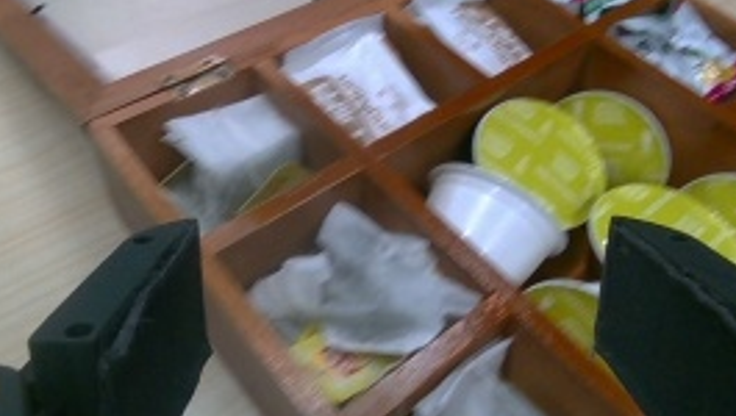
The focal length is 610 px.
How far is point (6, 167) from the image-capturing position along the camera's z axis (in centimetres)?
24.1

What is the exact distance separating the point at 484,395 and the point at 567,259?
7.5 centimetres

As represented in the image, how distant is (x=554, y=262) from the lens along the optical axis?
0.227 metres

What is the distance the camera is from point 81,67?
0.221 m

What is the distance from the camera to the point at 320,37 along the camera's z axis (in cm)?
23.4

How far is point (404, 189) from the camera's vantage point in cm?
19.1

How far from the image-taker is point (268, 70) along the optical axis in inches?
8.62

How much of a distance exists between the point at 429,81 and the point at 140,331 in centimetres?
19.2

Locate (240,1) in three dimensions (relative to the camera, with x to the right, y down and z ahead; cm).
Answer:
(-6.9, -11.1, 32.4)

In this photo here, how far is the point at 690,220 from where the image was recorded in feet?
0.706

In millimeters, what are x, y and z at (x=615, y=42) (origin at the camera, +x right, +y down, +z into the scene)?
(103, -69, 256)

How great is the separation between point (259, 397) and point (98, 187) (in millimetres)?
117

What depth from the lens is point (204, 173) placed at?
192 millimetres

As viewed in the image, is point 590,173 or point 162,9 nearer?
point 590,173

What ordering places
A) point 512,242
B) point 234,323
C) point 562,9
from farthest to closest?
point 562,9
point 512,242
point 234,323

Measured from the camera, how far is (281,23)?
0.798 feet

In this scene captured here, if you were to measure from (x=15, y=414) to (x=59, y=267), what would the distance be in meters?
0.176

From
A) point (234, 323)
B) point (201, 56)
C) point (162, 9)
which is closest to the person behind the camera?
point (234, 323)

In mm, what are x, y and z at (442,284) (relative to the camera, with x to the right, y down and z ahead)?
(21, 22, 175)

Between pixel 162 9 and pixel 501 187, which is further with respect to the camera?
pixel 162 9

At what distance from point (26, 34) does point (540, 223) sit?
8.44 inches

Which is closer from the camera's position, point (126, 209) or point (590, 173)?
point (126, 209)

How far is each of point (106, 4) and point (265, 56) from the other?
13.6 centimetres
